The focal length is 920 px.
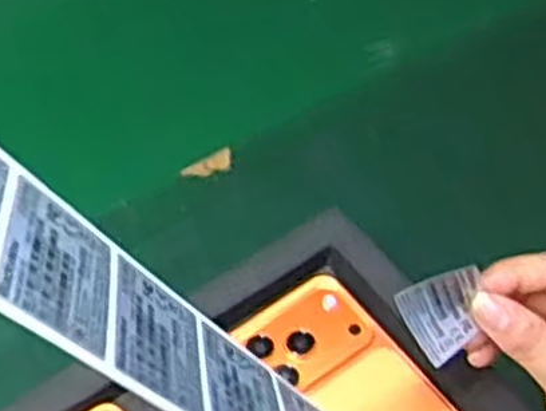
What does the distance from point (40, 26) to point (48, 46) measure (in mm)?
22

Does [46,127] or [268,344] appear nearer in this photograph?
[268,344]

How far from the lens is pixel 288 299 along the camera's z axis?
1.611ft

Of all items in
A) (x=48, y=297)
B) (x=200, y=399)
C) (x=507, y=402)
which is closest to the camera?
(x=48, y=297)

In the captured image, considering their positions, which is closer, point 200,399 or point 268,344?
point 200,399

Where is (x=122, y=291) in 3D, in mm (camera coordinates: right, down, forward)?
(-40, 23, 242)

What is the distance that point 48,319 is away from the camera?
209 millimetres

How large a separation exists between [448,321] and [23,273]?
230mm

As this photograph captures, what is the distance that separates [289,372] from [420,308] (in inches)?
3.90

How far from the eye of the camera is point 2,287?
202 millimetres

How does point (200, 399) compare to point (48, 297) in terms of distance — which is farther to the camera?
point (200, 399)

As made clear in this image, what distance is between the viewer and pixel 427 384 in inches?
18.20

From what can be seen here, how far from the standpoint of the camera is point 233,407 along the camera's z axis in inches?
10.12

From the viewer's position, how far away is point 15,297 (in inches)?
8.02

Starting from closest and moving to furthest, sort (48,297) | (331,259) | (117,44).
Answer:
(48,297), (331,259), (117,44)

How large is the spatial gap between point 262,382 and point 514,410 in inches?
7.88

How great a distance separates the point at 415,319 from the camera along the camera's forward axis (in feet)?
1.279

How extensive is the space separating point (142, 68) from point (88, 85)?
0.199 ft

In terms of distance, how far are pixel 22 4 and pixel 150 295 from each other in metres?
0.768

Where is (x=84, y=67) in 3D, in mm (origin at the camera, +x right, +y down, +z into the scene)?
(-197, -144, 962)

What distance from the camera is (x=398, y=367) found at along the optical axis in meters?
0.468

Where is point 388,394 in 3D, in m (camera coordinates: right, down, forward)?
(0.058, 0.095, 0.465)

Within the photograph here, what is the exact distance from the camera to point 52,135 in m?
0.990
